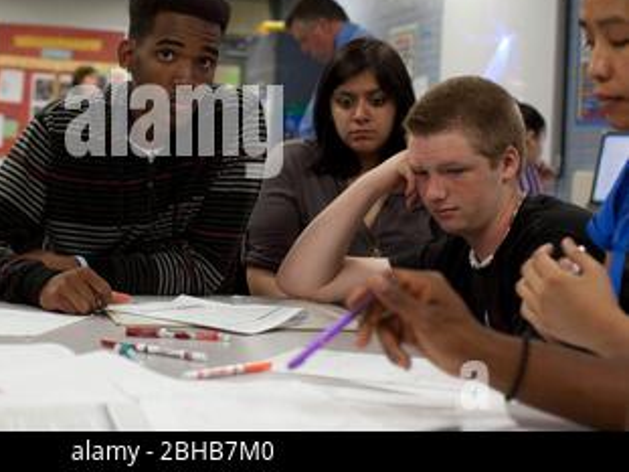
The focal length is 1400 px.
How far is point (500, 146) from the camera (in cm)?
222.9
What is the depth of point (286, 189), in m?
2.810
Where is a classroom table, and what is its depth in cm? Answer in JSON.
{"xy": [223, 353], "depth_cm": 184.7}
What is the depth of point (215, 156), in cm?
257.5
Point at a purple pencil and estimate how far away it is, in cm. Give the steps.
Location: (330, 333)
Edges: (288, 367), (373, 296)
Apparent size = √((373 - 288)² + (367 - 296)²) = 111 px
True size ≈ 12.5 cm
Distance from the camera = focal length · true size / apparent size = 1400 · 12.5 / 111 = 157.7 cm
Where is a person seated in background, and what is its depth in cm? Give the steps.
Location: (120, 185)
Edges: (27, 302), (229, 7)
Apparent size = √((229 - 27)² + (302 - 7)²) = 358 px
True size ≈ 64.2 cm
Distance from the camera = focal length · true size / apparent size = 1400 · 64.2 / 358 = 251.1 cm
